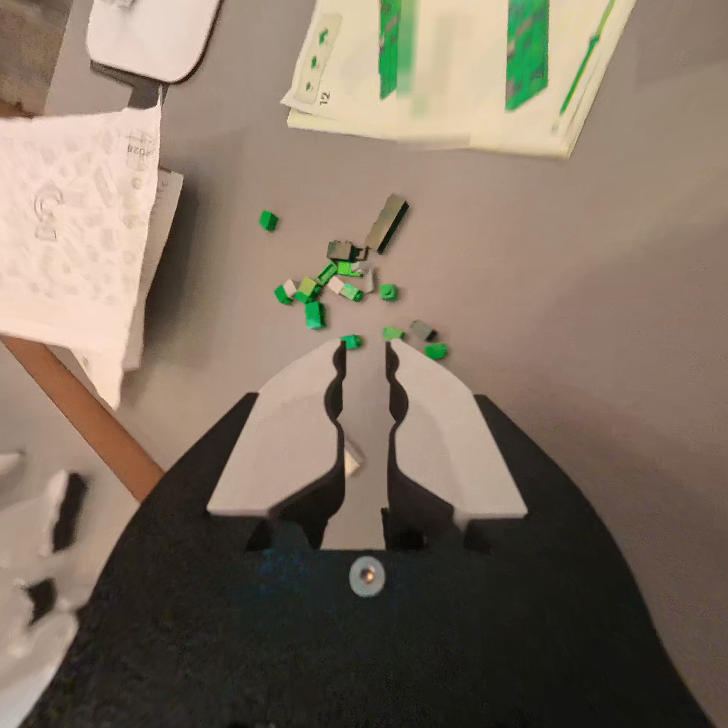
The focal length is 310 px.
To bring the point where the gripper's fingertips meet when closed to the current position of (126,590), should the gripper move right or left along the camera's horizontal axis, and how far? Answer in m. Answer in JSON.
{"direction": "left", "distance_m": 0.040}

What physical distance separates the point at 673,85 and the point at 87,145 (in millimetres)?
349

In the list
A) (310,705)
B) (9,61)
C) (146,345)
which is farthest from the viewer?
(9,61)

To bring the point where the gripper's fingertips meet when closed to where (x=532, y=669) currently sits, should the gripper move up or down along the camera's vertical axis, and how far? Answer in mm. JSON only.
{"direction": "down", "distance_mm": 50}

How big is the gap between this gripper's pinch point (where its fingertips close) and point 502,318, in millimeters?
77

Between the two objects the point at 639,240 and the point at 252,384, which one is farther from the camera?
the point at 252,384

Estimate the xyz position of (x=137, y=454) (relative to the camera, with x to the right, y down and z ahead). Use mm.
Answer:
(-195, 78, 264)

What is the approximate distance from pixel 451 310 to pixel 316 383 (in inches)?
4.05

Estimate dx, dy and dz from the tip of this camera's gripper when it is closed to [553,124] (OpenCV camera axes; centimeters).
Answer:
(9.3, -11.0, 0.7)

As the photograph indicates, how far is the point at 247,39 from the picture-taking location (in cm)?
22.5

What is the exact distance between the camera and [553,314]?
15.3 cm

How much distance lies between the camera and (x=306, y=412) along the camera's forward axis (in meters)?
0.088

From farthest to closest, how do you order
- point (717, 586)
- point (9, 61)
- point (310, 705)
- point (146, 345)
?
1. point (9, 61)
2. point (146, 345)
3. point (717, 586)
4. point (310, 705)

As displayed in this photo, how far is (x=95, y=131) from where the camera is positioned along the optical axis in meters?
0.218

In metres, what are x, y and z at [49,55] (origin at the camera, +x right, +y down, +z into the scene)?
(-1.586, -1.551, 1.538)

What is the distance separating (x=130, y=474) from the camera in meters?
0.243

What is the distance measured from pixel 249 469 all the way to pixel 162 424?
0.775ft

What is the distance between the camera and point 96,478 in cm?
24.4

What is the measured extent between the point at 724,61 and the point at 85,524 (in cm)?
47.5

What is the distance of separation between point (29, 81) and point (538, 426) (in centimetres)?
279.5

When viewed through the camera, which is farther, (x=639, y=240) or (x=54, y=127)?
(x=54, y=127)

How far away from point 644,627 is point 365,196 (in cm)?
20.8

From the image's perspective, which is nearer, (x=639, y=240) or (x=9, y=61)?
(x=639, y=240)

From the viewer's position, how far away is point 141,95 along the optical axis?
0.880 ft

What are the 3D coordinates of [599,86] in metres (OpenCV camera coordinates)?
(0.112, -0.132, 0.146)

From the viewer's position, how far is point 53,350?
0.317 metres

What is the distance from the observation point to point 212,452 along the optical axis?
0.246ft
